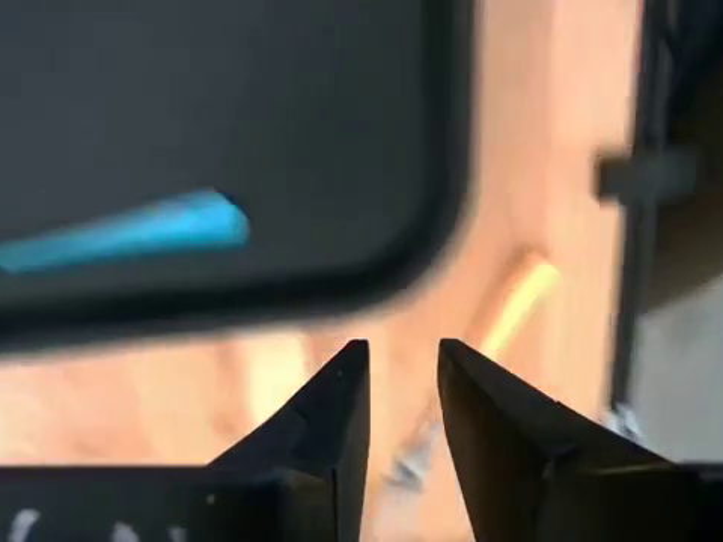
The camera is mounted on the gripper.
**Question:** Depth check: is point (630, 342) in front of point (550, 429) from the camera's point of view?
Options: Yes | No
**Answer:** No

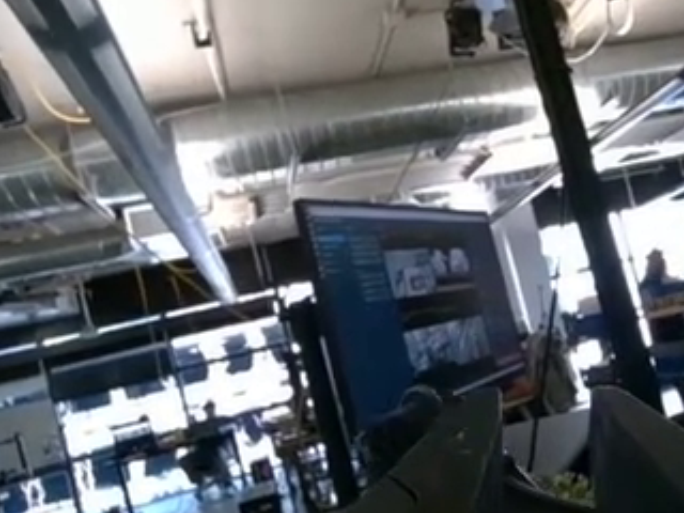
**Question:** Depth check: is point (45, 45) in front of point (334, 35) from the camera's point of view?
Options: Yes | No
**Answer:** Yes

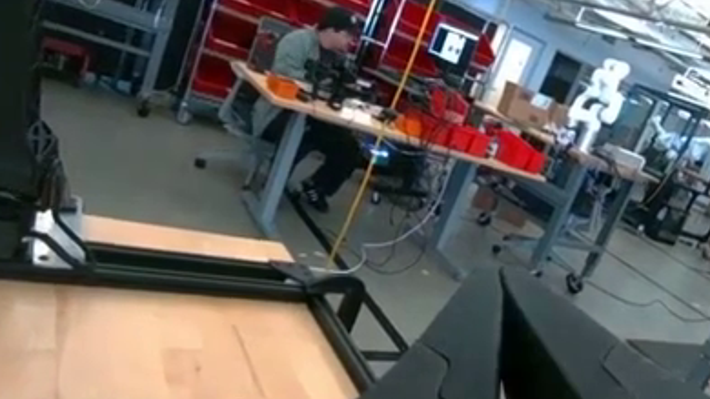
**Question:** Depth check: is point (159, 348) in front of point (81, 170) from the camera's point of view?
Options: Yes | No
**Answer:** Yes

